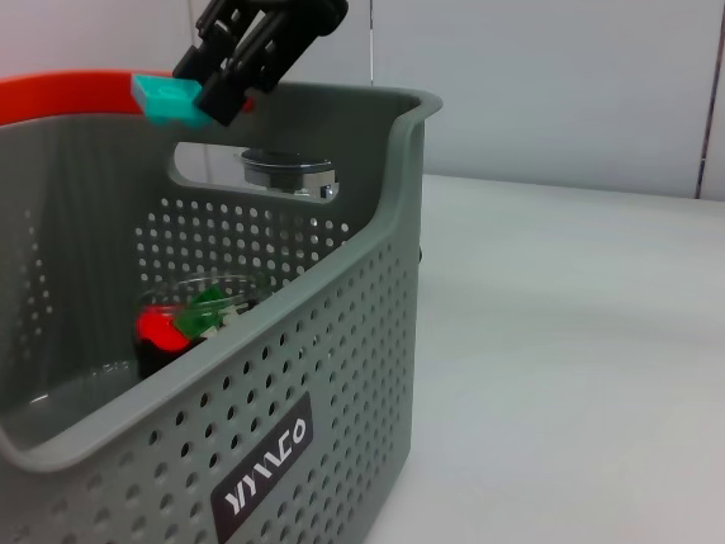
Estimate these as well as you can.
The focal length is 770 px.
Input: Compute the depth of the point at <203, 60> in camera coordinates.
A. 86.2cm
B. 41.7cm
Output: B. 41.7cm
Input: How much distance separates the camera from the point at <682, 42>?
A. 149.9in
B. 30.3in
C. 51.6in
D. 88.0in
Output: B. 30.3in
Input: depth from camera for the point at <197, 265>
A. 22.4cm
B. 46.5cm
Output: B. 46.5cm
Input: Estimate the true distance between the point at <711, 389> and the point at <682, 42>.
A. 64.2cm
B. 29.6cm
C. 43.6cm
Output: C. 43.6cm
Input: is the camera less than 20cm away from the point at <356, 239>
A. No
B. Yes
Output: A. No
